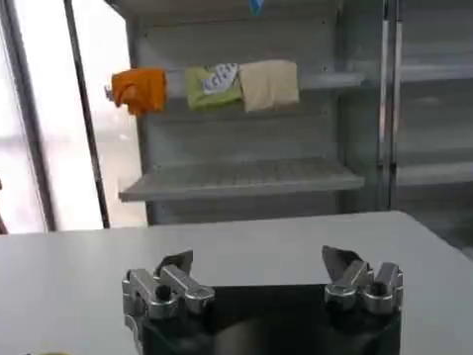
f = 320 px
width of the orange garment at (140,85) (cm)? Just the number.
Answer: 18.1
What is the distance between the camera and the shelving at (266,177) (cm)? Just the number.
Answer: 124.6
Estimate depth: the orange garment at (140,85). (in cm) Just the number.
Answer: 107.5
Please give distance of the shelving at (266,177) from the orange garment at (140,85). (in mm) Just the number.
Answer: 554
